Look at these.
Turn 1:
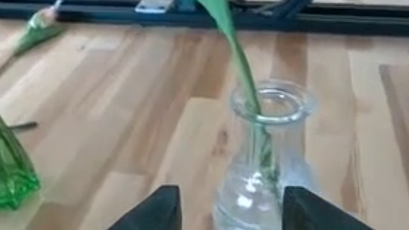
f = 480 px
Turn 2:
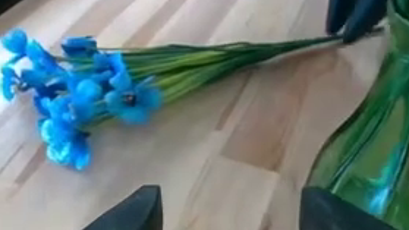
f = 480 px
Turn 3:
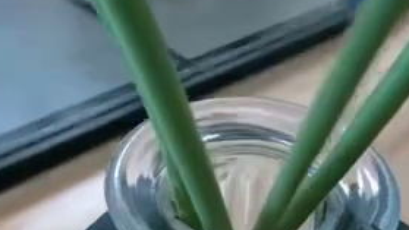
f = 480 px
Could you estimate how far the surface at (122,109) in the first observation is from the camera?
54.8 cm

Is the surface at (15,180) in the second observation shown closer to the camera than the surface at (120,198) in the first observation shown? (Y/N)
Y

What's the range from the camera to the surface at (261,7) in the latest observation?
315.9 cm

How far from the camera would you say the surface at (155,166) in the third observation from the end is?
45.5 cm

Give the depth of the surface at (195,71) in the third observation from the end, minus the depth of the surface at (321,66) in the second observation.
23.5 cm

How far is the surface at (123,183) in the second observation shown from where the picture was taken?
28.2 cm

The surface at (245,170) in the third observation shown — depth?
11.8 cm

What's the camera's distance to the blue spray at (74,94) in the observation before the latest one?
28.2 cm

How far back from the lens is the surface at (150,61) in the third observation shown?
6.5 cm

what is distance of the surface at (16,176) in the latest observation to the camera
31.8 cm

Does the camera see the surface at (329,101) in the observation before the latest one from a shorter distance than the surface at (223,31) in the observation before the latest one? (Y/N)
Y

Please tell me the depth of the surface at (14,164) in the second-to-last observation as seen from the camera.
29.1 cm

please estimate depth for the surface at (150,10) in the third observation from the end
74.9 cm

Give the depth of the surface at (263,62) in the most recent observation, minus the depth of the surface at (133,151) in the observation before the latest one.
14.5 cm

